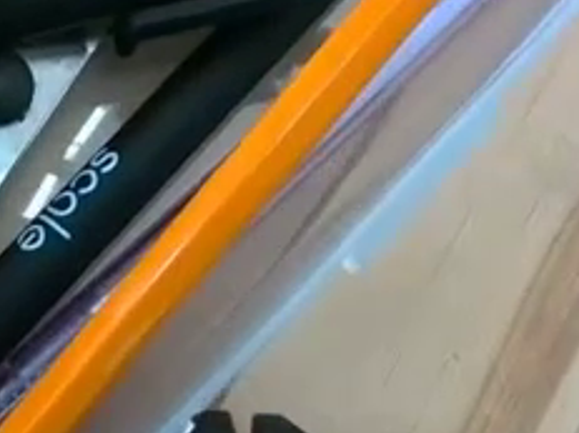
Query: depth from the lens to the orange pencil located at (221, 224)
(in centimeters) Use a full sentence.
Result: Seen from the camera, the orange pencil located at (221, 224) lies at a depth of 9.5cm.
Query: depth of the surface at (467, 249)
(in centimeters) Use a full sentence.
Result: Seen from the camera, the surface at (467, 249) lies at a depth of 14.1cm.
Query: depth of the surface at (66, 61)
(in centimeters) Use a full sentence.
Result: Seen from the camera, the surface at (66, 61) lies at a depth of 11.5cm.
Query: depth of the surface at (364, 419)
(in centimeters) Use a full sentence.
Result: Seen from the camera, the surface at (364, 419) lies at a depth of 13.0cm.
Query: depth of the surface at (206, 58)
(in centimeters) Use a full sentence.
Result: Seen from the camera, the surface at (206, 58) lies at a depth of 11.9cm.
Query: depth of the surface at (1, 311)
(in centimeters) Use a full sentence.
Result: Seen from the camera, the surface at (1, 311) lies at a depth of 10.5cm.
